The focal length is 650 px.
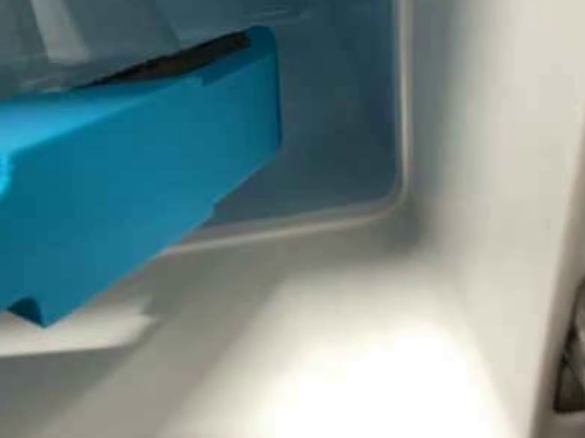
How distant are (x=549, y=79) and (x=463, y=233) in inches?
2.13

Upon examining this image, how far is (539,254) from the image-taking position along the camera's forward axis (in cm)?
9.6

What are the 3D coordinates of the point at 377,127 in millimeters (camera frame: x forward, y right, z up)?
(189, 25, 27)

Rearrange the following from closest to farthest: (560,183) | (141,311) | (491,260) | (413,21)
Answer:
(560,183) < (491,260) < (413,21) < (141,311)

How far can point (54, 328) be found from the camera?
0.161m

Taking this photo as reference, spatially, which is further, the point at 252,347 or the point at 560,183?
the point at 252,347

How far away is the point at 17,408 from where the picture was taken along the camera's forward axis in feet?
0.478

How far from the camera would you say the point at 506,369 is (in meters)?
0.118

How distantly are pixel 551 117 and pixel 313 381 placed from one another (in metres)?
0.081

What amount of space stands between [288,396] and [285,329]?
0.018 m

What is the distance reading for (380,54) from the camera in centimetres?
17.1

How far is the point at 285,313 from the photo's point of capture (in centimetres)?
15.7

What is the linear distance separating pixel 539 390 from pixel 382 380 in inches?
1.54

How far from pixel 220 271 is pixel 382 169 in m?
0.054

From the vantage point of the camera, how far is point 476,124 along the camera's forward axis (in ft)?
0.374

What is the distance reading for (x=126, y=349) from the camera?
15.4cm

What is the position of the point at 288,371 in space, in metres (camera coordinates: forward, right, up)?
(0.145, -0.001, -0.033)

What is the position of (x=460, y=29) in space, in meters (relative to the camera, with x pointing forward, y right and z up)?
(0.114, 0.030, 0.034)

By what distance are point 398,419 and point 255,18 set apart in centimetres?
18.6

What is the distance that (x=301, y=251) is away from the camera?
6.73 inches

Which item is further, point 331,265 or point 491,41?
point 331,265

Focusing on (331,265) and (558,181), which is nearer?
(558,181)

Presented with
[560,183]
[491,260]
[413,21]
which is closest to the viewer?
[560,183]
